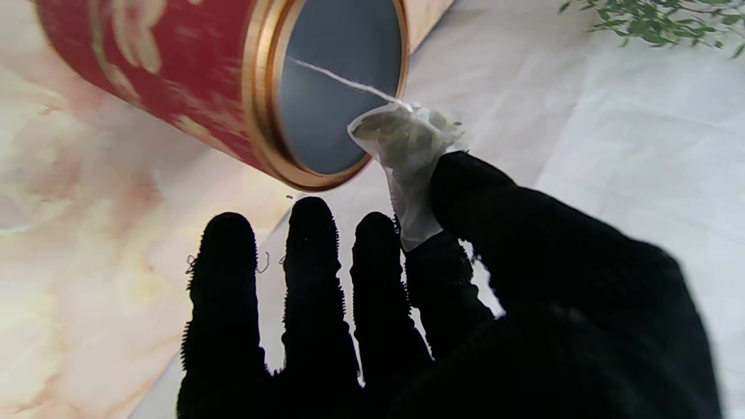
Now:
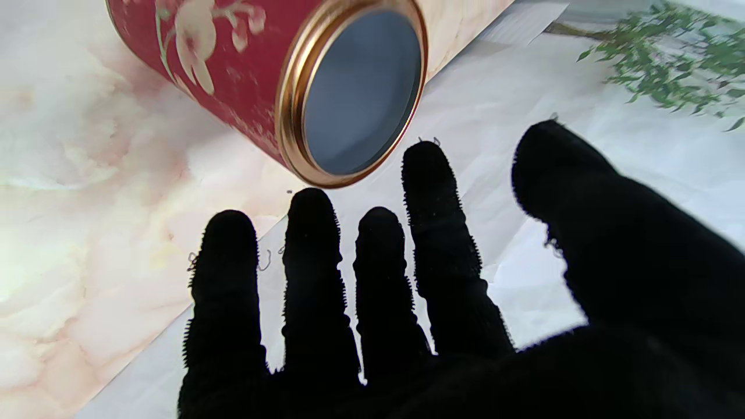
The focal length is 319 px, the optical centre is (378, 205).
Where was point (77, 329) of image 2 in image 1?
[62, 387]
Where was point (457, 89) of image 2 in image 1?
[437, 63]
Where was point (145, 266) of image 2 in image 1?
[128, 304]
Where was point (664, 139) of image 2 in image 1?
[666, 78]
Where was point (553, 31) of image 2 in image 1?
out of view
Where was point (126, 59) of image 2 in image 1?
[55, 72]
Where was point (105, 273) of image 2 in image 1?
[82, 320]
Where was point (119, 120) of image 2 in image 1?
[59, 144]
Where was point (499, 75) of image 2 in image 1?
[478, 43]
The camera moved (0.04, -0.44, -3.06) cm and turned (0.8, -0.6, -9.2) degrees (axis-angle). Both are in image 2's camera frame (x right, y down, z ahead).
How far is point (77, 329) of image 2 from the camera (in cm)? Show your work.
Match in image 1: (62, 387)
Lens distortion: too large to triangulate
Estimated depth ≈ 27.4 cm
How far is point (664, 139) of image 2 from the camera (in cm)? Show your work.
Match in image 1: (666, 78)
Lens distortion: small
Corrected for the turn = (666, 78) rotated by (-0.8, 0.6, 9.2) degrees = (687, 130)
Parallax in x = 687 − 664 = 23 px
Pixels from centre = 687 − 378 = 309 px
Depth = (focal length × move right − pixels from centre × move ahead) ÷ parallax = (319 × 0.04 − 309 × (-3.06)) ÷ 23 = (12.76 − (-945.54)) ÷ 23 = 958.3 ÷ 23 = 41.7 cm
